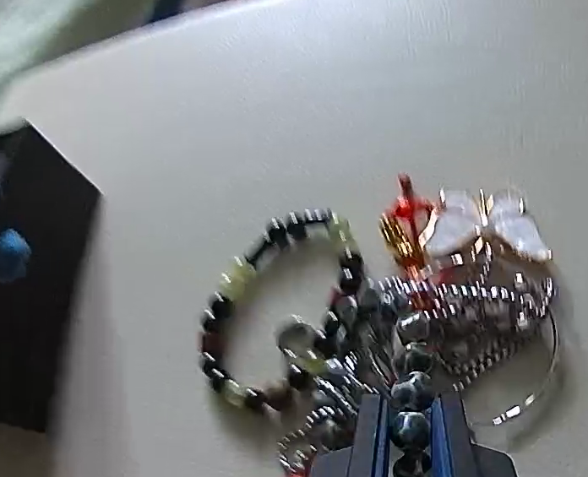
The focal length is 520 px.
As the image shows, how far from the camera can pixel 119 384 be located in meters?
0.187

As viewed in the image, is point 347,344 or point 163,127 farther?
point 163,127

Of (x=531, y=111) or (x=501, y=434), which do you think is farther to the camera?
(x=531, y=111)

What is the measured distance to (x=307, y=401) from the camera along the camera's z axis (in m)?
0.158

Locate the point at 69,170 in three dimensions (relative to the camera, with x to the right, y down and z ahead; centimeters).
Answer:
(-10.6, -3.2, 22.7)

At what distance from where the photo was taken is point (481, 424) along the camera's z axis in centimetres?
13.4

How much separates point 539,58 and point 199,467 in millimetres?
200

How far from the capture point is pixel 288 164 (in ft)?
0.674

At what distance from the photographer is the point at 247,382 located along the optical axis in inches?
6.63

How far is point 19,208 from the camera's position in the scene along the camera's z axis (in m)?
0.197

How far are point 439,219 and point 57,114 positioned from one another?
246 millimetres

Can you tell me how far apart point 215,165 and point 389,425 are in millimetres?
142

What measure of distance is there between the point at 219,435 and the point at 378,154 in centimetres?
11.5

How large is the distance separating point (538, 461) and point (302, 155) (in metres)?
0.140

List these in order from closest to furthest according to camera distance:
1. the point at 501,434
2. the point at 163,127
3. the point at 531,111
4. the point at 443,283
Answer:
the point at 501,434, the point at 443,283, the point at 531,111, the point at 163,127

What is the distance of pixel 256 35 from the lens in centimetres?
25.5

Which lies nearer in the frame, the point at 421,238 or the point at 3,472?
the point at 421,238

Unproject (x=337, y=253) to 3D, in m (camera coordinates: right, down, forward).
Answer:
(0.015, 0.005, 0.179)

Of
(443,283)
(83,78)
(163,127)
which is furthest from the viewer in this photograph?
(83,78)

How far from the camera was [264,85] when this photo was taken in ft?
0.764

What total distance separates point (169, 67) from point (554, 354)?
235 millimetres

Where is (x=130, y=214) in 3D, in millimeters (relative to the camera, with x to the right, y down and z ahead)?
(-74, -11, 226)

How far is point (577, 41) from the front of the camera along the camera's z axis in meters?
0.183
